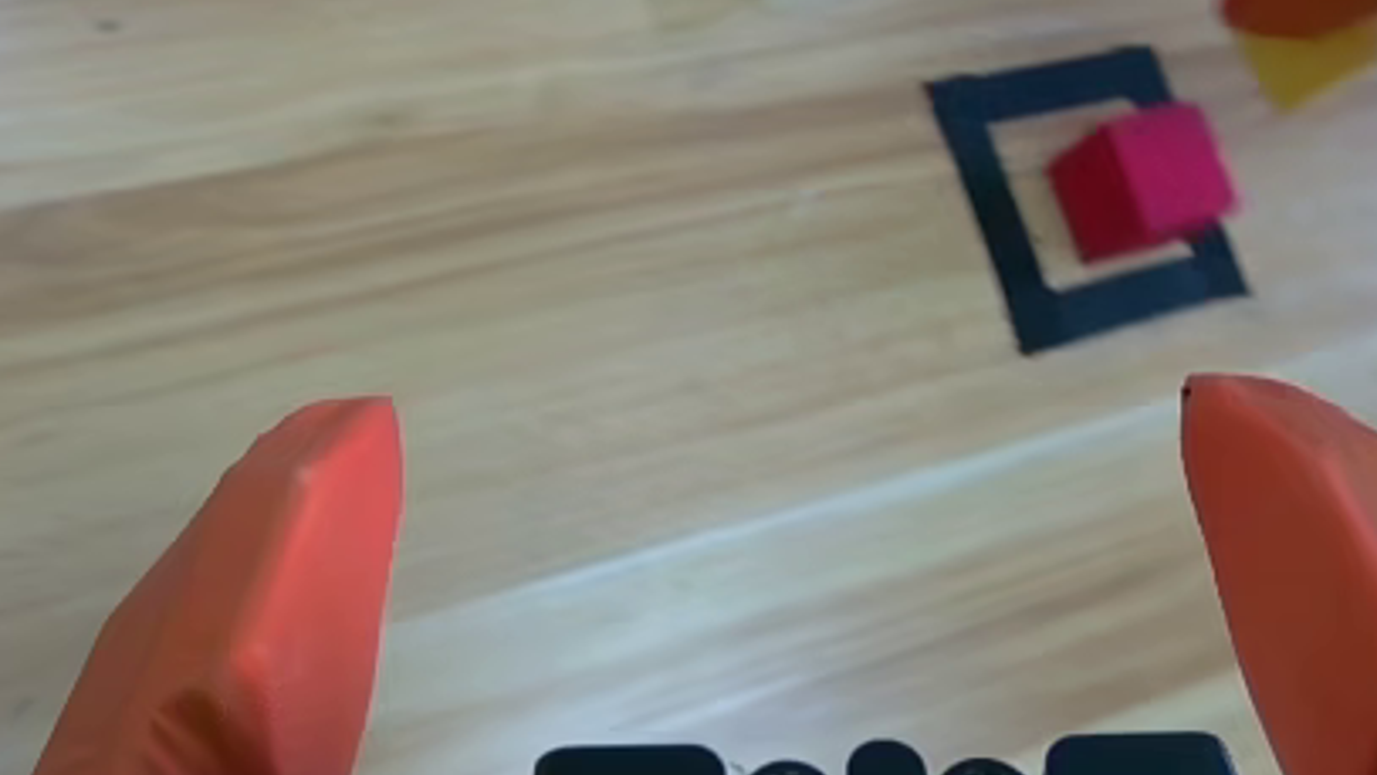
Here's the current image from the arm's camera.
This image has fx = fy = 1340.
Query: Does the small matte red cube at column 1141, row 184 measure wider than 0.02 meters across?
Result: Yes.
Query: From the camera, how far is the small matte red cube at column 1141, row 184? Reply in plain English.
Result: 0.43 meters.
